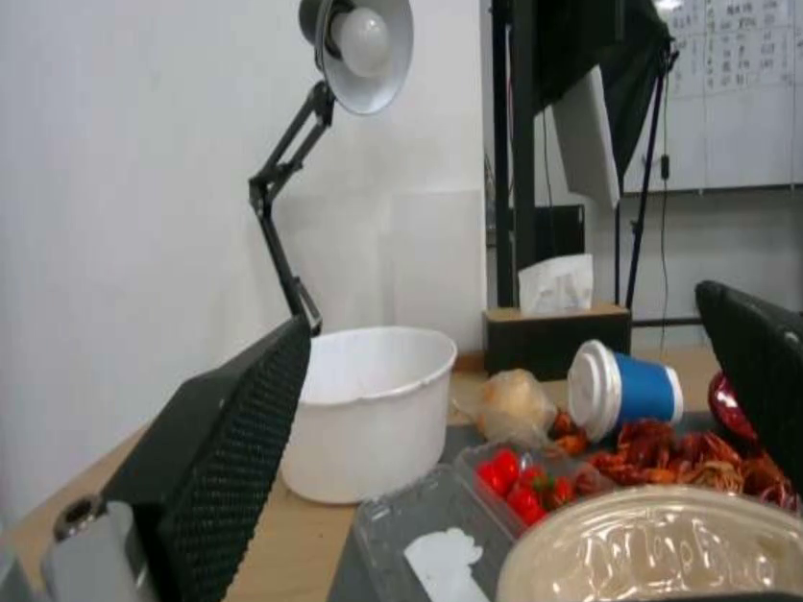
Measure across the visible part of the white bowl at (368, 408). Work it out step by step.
Actual span ≈ 21.1 cm
Edge pixels: (356, 502), (380, 328)
Span in the image = √((380 − 356)² + (502 − 328)²) = 176 px
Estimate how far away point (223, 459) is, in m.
0.084
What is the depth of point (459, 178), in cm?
81.0
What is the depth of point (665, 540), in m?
0.325
